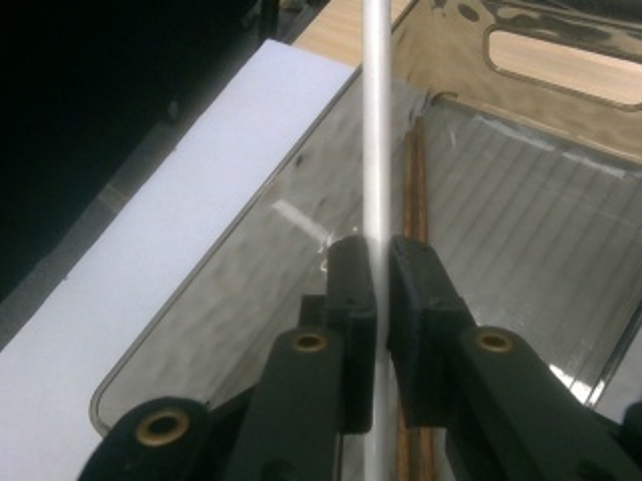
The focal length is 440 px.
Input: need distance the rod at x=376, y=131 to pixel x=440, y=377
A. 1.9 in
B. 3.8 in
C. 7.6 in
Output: A.
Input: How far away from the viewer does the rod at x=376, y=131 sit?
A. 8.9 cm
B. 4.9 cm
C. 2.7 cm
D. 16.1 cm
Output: A.
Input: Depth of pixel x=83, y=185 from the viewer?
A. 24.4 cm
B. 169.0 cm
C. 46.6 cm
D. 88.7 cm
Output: D.
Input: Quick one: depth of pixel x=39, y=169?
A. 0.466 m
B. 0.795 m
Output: B.
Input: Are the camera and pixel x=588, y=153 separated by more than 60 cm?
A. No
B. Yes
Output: A.
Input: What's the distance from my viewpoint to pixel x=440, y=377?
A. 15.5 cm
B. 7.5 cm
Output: B.
